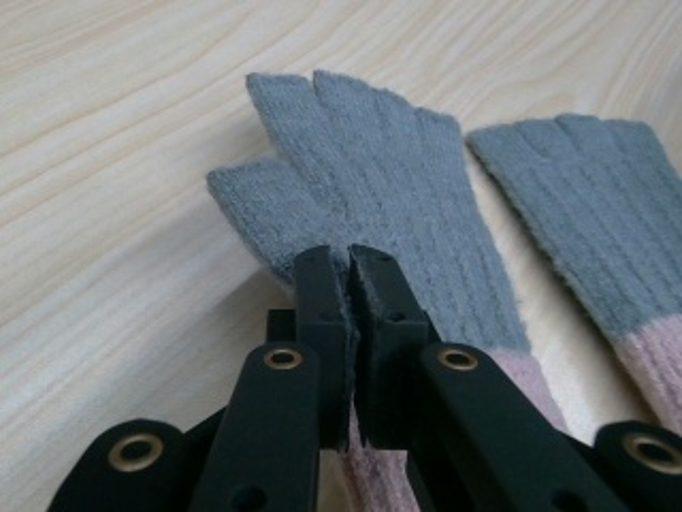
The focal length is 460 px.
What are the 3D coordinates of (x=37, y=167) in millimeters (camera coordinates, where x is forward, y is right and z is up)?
(151, -105, 31)

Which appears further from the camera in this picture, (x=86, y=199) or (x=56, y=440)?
(x=86, y=199)

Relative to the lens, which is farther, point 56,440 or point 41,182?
point 41,182

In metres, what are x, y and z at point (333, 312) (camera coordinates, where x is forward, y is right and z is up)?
(0.082, -0.001, -0.010)

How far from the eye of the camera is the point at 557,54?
255 mm

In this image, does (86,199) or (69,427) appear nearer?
(69,427)

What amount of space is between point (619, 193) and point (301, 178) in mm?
134

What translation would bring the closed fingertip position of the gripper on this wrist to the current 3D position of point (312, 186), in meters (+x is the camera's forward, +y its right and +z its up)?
(0.044, -0.010, 0.031)

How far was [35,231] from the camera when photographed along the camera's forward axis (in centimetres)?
14.0

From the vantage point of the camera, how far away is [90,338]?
0.426 ft

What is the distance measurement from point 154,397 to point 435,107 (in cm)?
16.6

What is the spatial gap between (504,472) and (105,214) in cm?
14.2

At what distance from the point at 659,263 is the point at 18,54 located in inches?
10.22

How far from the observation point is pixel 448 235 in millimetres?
169

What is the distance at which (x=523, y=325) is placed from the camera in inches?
6.39

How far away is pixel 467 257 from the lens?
0.167m

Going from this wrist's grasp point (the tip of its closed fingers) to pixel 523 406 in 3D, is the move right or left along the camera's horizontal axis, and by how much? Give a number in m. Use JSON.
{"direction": "right", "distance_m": 0.025}

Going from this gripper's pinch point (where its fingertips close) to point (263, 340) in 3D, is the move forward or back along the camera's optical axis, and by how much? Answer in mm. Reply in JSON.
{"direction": "forward", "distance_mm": 29}

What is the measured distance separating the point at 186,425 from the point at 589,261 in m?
0.151

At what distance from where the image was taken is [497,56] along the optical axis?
9.50 inches

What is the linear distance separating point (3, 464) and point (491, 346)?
0.140 m

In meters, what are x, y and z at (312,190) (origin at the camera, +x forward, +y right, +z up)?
(0.157, -0.010, 0.022)

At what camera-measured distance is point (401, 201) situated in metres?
0.168

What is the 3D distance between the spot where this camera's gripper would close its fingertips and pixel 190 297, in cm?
5.6

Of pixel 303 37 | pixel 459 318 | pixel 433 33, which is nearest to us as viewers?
pixel 459 318

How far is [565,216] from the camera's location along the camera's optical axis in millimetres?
188

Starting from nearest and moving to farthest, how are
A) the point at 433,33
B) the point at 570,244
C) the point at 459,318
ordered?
the point at 459,318, the point at 570,244, the point at 433,33
